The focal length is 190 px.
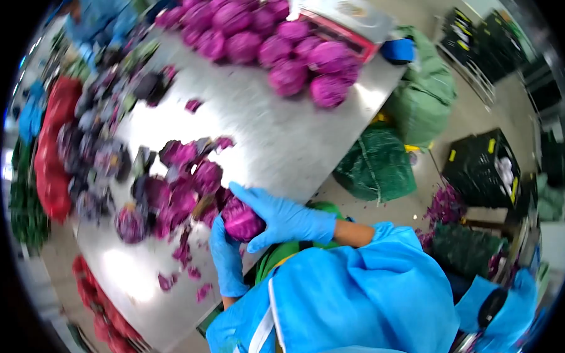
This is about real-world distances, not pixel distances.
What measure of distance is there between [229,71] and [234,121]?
0.626ft

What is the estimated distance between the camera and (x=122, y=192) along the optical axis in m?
0.485

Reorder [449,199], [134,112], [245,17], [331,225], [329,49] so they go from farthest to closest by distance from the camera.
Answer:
1. [449,199]
2. [134,112]
3. [245,17]
4. [329,49]
5. [331,225]

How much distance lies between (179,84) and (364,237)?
0.714m

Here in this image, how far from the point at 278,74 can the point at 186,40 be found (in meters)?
0.393

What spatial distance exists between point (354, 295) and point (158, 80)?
782 mm

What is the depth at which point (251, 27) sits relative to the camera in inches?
17.81

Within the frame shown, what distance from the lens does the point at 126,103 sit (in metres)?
0.518

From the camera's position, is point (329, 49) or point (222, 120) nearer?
point (329, 49)

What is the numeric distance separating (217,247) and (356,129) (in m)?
0.460

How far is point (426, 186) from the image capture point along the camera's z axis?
125.7 centimetres

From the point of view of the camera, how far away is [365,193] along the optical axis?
973 mm

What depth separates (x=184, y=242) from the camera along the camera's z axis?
484 mm

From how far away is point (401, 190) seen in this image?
31.94 inches

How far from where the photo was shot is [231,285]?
313 mm

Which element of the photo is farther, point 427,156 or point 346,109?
point 427,156

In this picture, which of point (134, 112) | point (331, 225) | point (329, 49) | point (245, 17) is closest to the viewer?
point (331, 225)

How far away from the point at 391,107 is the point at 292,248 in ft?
2.707

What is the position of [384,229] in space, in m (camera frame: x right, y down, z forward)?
(0.193, 0.102, 0.321)

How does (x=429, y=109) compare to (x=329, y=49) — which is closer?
(x=329, y=49)

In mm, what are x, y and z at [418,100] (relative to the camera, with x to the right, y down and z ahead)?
(536, -298, 576)

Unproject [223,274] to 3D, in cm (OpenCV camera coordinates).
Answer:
(-11.1, 18.2, 31.4)

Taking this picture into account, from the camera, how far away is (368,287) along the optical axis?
17.6 cm
